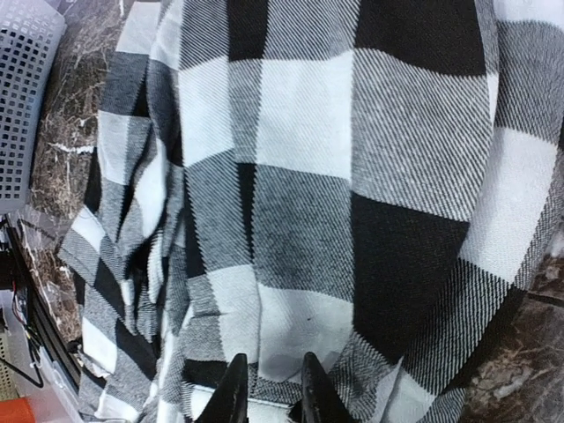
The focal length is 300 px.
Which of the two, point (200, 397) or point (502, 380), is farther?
point (200, 397)

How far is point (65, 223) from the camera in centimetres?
23.1

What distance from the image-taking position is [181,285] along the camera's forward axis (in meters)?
0.12

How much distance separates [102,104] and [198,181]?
0.09 metres

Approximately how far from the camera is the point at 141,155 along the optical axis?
0.467 ft

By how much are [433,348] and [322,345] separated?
35mm

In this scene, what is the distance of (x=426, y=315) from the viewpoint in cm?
7.1

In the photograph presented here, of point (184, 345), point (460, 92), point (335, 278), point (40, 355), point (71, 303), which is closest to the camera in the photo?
point (460, 92)

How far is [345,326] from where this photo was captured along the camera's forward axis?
8.6 cm

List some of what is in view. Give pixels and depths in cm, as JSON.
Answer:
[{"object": "cloth", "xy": [352, 176], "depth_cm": 7.9}]

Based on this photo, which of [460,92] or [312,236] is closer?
[460,92]

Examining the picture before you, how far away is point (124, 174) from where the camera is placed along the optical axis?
140 mm

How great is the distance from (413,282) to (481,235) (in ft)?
0.07

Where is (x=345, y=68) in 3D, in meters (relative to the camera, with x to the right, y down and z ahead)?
(0.020, -0.041, 0.078)

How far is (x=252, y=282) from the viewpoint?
0.10 metres

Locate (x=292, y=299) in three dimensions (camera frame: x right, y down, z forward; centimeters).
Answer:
(0.6, 2.8, 9.3)

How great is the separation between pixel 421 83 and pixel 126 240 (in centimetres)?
13.3

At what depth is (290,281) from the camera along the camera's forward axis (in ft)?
0.30
